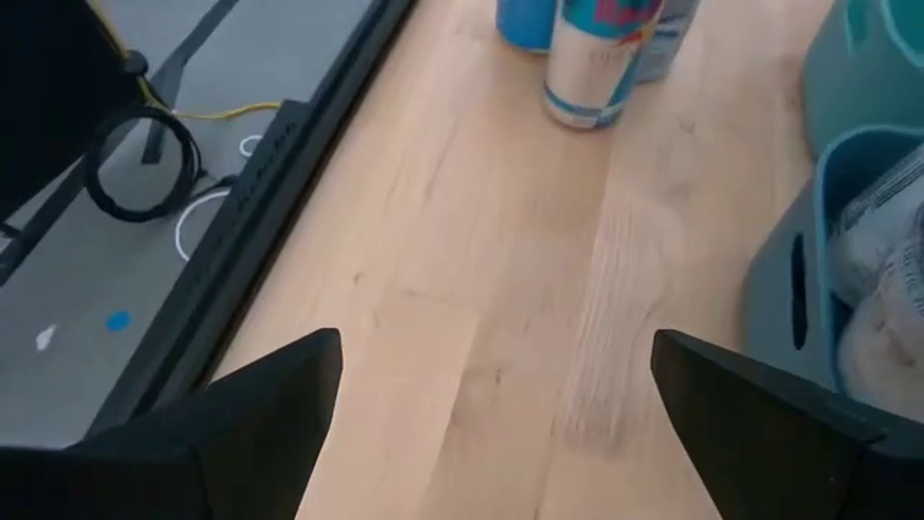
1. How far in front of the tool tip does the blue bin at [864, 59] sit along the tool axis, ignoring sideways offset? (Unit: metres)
0.152 m.
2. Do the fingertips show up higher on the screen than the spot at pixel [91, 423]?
Yes.
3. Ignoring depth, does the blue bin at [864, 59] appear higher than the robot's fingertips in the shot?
Yes.
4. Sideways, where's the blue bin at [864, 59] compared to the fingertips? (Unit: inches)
Right: 7.3 in.
